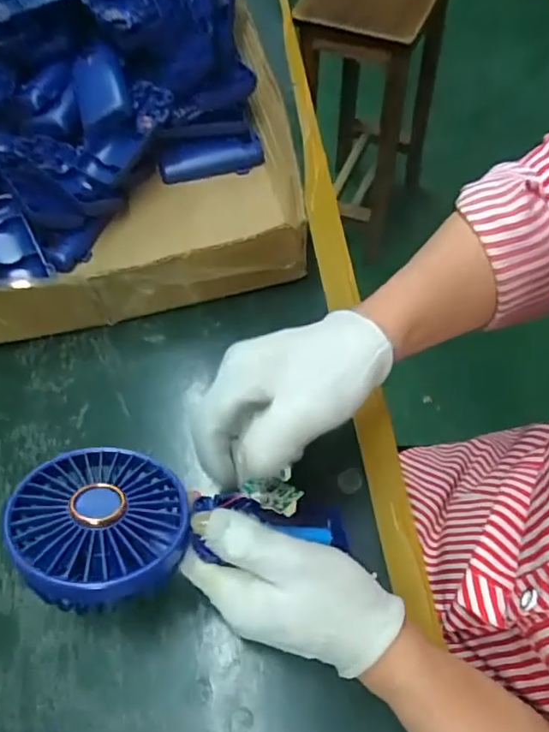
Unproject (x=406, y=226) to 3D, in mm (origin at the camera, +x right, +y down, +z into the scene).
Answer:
(335, -316, 1533)

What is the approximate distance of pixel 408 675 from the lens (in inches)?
10.11

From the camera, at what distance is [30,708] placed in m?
0.307

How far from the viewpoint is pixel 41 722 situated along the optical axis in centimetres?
29.9

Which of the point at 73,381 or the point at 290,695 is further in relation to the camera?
the point at 73,381

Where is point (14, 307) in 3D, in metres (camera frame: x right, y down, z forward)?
(-0.185, -0.032, 0.418)

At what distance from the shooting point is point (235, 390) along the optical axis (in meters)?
0.310

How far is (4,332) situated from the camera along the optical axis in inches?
17.17

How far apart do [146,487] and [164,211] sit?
30.8 centimetres

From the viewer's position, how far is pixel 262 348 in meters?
0.322

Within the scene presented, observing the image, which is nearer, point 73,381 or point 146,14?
point 73,381

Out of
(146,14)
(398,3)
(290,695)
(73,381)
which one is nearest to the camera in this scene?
(290,695)

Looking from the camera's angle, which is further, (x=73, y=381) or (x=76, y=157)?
(x=76, y=157)

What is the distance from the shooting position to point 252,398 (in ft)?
1.010

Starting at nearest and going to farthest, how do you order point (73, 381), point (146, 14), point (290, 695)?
point (290, 695), point (73, 381), point (146, 14)

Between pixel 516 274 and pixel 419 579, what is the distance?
0.207 m

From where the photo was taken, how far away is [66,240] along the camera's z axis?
48.5cm

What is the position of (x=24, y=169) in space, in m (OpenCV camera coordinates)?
(-0.205, -0.147, 0.508)

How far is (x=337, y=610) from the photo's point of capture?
10.19 inches

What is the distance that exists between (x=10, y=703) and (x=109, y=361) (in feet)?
0.816

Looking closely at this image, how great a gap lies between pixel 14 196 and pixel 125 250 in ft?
0.298

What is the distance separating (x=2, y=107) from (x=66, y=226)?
0.135 meters

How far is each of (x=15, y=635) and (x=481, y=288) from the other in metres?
0.368
